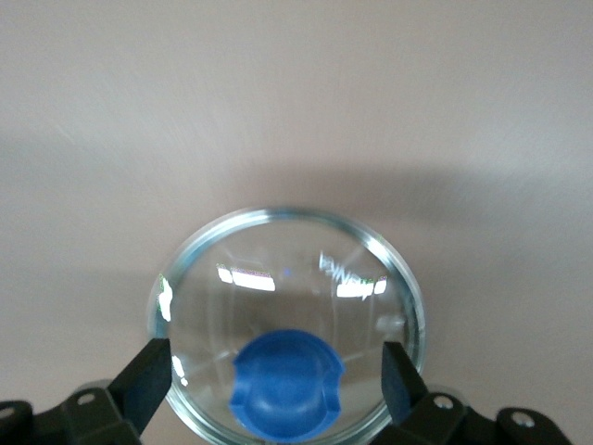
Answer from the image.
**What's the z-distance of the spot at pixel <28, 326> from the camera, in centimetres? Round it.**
23

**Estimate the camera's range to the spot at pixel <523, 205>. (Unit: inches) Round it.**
9

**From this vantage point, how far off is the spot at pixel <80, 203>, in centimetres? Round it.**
22

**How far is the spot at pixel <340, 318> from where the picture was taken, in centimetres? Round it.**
23

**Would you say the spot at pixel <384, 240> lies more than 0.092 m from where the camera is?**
yes

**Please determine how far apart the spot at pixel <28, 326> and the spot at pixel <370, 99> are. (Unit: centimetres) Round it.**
26

